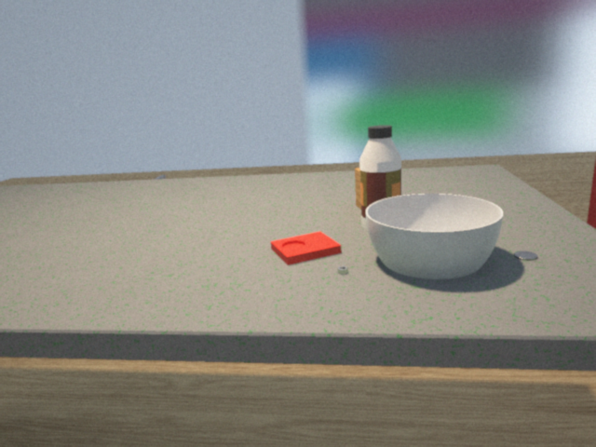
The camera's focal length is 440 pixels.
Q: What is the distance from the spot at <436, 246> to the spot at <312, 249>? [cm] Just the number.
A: 14.7
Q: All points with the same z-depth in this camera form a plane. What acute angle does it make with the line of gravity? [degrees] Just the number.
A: 18
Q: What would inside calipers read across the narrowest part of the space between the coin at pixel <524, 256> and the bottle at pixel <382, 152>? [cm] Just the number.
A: 14.8
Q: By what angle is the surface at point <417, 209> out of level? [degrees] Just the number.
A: 80
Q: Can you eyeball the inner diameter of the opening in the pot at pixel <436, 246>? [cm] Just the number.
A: 13.3
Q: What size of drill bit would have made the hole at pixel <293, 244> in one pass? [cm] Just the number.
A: 2.8
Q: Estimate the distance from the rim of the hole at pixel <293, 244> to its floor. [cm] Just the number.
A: 0.4
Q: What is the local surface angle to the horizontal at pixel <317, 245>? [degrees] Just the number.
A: 1
